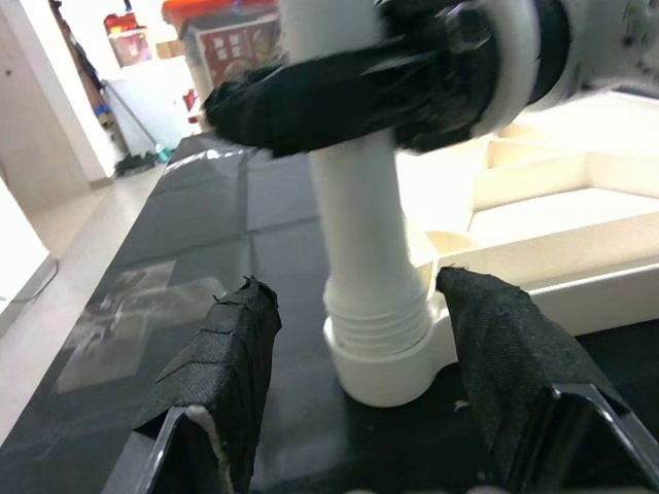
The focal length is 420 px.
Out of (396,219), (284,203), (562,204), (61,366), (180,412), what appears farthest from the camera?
(284,203)

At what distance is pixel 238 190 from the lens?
0.537 meters

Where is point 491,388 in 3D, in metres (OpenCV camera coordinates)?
(0.028, 0.025, 0.075)

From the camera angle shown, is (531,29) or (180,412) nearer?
(180,412)

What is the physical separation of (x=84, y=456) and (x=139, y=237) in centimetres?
29.1

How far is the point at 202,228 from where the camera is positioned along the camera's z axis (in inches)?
17.91

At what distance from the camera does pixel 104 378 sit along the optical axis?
0.890 ft

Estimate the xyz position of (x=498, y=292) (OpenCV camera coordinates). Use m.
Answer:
(0.032, 0.009, 0.083)

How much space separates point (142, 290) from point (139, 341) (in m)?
0.075

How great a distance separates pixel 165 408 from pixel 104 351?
279 mm

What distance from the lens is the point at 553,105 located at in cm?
17.8

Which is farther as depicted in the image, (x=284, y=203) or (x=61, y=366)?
(x=284, y=203)

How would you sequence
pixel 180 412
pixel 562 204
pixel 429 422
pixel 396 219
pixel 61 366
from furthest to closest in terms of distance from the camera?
1. pixel 562 204
2. pixel 61 366
3. pixel 429 422
4. pixel 396 219
5. pixel 180 412

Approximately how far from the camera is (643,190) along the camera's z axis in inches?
13.18

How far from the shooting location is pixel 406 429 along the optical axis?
0.199m

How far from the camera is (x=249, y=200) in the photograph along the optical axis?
0.501m

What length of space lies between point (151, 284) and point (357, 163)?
0.287 m

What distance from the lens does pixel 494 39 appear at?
13.5 centimetres

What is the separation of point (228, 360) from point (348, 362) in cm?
13.8

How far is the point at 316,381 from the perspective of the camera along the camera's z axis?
9.32 inches

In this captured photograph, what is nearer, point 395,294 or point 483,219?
point 395,294

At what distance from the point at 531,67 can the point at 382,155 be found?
0.061 meters

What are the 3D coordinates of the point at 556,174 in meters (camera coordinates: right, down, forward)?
(0.199, -0.066, 0.376)
